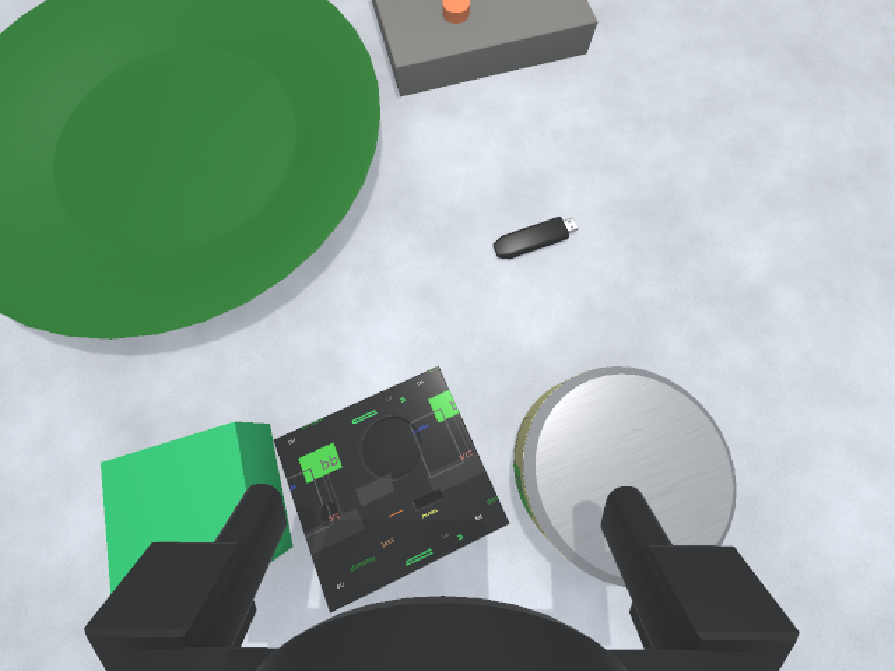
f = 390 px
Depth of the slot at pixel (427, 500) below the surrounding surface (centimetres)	0.6
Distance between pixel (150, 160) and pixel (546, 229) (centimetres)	23.5
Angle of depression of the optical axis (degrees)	76
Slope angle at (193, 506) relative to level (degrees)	0
